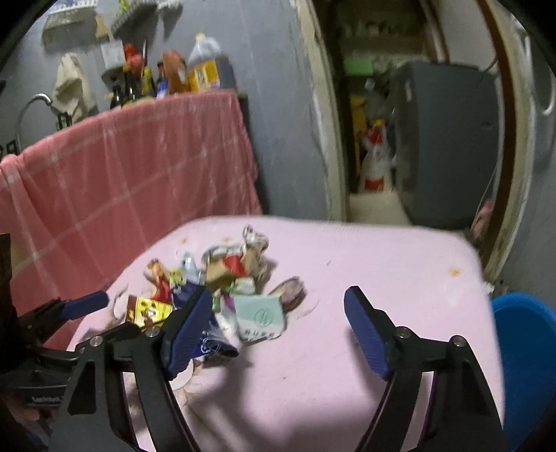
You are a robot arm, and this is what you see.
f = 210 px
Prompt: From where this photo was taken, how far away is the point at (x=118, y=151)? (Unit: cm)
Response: 25.2 cm

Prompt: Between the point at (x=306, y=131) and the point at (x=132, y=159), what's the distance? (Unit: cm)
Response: 47.5 cm

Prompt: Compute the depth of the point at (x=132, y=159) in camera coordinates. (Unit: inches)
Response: 11.1 in

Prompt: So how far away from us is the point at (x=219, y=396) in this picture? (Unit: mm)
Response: 108 mm

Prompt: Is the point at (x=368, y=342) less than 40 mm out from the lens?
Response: No

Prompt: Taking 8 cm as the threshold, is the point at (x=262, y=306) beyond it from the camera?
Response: Yes

